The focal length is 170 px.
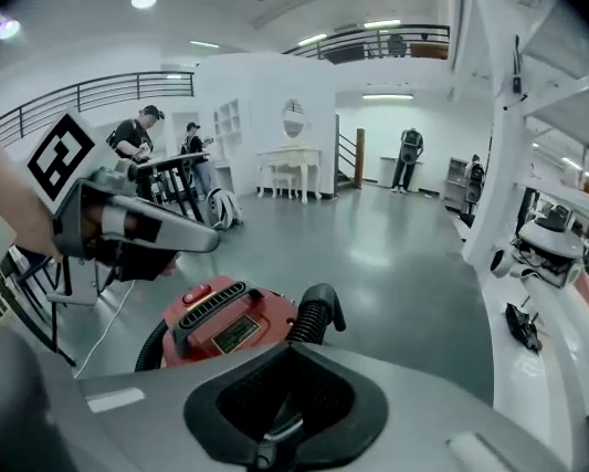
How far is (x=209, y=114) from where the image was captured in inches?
126.89

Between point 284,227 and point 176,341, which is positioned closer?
point 176,341

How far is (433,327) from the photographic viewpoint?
548mm

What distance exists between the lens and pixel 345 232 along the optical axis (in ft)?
4.840

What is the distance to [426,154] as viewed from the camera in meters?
3.360

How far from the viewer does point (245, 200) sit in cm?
275.5

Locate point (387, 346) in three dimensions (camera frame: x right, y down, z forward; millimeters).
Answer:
(364, 414, 512)

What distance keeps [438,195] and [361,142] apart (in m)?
2.365

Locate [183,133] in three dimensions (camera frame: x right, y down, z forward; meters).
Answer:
(-2.921, -2.866, 3.744)

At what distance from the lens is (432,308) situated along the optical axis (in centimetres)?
64.3

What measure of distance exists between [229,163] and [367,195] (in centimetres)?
259.9

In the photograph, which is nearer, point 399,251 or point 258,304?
point 258,304

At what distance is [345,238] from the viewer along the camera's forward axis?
54.14 inches

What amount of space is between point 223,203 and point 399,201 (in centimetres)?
268.7

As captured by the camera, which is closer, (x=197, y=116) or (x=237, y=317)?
(x=237, y=317)

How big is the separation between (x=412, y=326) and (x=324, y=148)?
2486mm

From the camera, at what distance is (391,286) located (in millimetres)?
815
